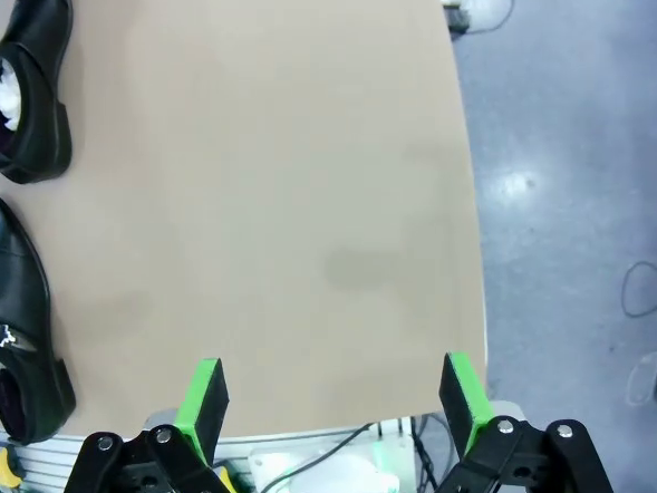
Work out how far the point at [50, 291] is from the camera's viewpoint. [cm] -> 37.2cm
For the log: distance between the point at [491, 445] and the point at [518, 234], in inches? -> 52.5in
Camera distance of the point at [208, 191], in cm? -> 36.2cm
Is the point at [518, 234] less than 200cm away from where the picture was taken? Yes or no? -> Yes
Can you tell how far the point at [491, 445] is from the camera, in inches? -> 3.3in
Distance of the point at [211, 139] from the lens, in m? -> 0.356m
